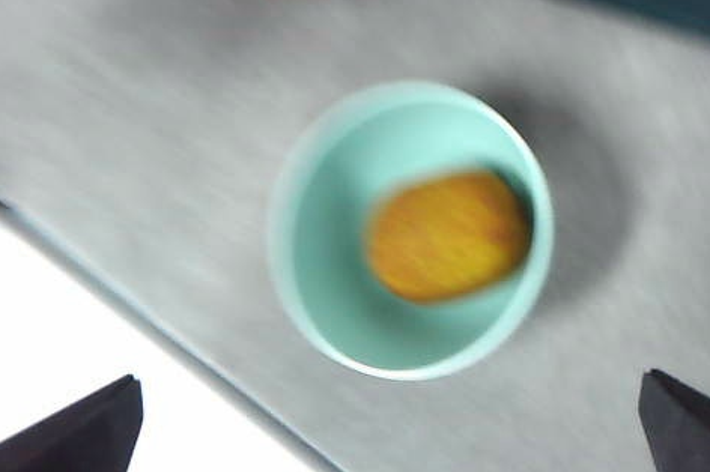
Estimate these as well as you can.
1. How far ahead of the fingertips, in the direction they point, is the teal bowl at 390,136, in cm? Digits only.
19.0
